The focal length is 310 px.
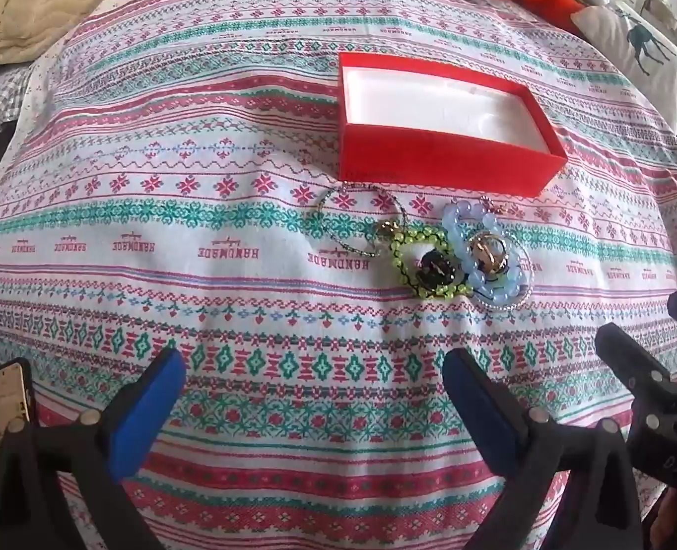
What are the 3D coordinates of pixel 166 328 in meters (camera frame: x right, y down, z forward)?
(-0.102, 0.033, 0.161)

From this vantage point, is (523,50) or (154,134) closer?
(154,134)

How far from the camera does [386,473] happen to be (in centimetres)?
13.7

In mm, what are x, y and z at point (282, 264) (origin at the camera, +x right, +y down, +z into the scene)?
(-34, -7, 183)

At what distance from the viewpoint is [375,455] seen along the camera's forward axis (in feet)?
0.466

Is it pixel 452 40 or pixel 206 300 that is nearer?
pixel 206 300

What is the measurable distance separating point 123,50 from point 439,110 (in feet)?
1.471

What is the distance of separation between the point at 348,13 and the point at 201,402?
1.479 feet

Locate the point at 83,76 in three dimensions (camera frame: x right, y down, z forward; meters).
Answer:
(-0.360, -0.287, 0.249)

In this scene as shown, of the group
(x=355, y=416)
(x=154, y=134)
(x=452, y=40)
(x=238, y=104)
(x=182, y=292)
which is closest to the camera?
(x=355, y=416)

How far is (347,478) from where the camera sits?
0.447ft

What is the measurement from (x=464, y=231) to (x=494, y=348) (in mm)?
85

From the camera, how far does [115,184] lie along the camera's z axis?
0.581ft

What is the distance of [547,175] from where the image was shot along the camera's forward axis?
0.197m

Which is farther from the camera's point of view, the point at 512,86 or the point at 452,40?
the point at 452,40

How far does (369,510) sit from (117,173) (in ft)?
0.922

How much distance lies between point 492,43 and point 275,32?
1.008 ft

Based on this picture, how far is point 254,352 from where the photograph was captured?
15.9 centimetres

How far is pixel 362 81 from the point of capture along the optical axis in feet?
0.672

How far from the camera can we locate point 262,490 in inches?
5.15

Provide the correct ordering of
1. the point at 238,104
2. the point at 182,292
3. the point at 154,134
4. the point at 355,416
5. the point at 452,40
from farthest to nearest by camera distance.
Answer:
the point at 452,40 > the point at 238,104 > the point at 154,134 > the point at 182,292 > the point at 355,416

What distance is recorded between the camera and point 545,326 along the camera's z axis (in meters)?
0.181

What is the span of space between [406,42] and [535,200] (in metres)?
0.238
